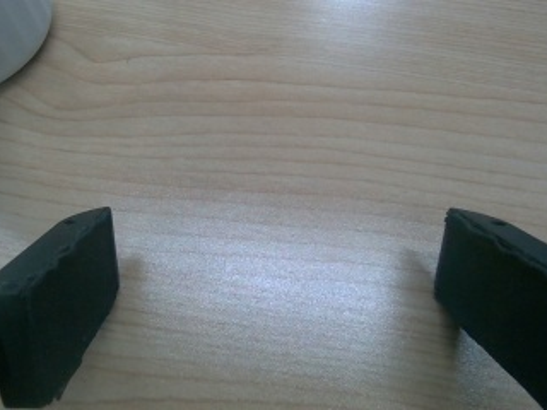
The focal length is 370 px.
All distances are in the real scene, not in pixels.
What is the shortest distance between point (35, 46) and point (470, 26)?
177 mm

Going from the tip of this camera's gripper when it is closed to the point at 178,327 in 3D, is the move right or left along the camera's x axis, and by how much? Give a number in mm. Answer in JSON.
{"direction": "left", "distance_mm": 25}

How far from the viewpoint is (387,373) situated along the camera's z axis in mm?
98

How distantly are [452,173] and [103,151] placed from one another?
11.6cm

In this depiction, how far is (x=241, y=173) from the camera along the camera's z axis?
0.395 ft

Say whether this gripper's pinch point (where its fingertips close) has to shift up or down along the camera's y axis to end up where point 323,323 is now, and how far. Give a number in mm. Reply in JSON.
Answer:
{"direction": "down", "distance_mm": 26}

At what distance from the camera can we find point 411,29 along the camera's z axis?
0.159 m

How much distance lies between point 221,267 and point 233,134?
0.047 metres

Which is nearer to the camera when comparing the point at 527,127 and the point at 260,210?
the point at 260,210

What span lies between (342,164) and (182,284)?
0.212ft

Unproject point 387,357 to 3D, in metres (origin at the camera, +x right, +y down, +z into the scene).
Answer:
(0.029, 0.040, 0.099)

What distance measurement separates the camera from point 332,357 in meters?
0.098

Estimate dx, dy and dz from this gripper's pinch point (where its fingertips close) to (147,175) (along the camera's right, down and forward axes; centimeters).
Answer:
(-4.0, -1.6, 0.3)

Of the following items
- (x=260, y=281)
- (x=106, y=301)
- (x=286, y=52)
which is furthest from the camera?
(x=286, y=52)

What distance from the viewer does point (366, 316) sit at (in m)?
0.104

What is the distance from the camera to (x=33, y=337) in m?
0.056

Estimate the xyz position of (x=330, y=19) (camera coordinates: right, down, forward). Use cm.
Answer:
(2.4, -7.8, 15.8)

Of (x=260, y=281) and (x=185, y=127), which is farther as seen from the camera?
(x=185, y=127)

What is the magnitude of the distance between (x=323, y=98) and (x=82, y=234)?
9.9 centimetres

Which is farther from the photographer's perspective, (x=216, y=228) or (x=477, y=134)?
(x=477, y=134)

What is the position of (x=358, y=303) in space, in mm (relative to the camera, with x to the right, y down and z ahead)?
(23, 27, 105)

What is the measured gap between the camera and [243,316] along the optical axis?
10.0cm

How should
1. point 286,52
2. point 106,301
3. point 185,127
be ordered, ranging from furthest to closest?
point 286,52 > point 185,127 > point 106,301

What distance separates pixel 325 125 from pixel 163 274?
2.93 inches

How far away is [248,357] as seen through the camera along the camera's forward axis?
9.6 centimetres

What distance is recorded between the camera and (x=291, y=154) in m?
0.126

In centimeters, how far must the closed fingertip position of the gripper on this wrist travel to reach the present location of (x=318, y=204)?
1.7
